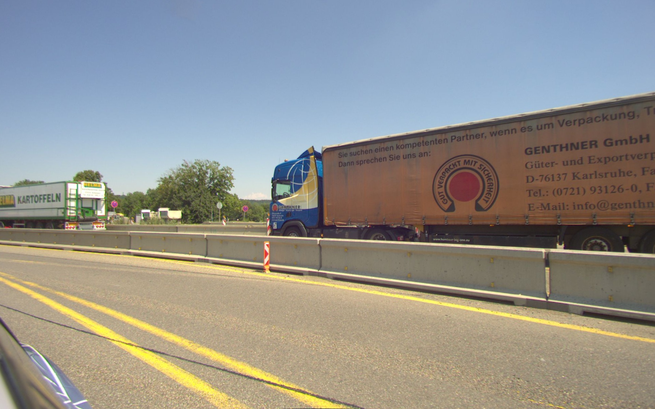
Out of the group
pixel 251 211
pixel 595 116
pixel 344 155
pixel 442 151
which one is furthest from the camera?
pixel 251 211

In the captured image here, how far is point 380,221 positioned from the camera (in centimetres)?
1137

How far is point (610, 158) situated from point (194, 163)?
260 feet

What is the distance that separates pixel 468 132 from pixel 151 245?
10394mm

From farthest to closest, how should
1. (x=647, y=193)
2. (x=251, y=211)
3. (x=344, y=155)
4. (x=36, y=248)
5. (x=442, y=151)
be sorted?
(x=251, y=211)
(x=36, y=248)
(x=344, y=155)
(x=442, y=151)
(x=647, y=193)

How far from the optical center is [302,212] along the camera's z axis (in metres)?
13.1

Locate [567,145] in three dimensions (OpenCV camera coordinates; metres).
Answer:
(6.08, -1.40, 8.45)

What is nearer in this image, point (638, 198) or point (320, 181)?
point (638, 198)

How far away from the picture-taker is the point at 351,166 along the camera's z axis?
39.6 ft

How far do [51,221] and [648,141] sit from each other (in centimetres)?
2953

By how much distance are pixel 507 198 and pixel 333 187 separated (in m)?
5.63

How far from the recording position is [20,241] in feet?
50.7

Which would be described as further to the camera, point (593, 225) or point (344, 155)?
point (344, 155)

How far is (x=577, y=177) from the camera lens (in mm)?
8302

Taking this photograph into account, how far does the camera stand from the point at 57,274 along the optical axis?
319 inches

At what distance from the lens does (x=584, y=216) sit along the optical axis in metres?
8.19

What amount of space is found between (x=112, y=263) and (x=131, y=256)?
1732 mm

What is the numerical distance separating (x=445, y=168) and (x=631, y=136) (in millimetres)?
4184

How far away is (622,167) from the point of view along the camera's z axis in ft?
25.7

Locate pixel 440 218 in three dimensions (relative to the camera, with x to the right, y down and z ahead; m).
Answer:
(3.53, 0.44, 10.17)

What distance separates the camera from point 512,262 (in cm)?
495

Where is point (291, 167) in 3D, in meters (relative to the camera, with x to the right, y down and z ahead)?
(-1.23, -1.38, 13.65)

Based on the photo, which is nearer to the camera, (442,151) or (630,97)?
(630,97)
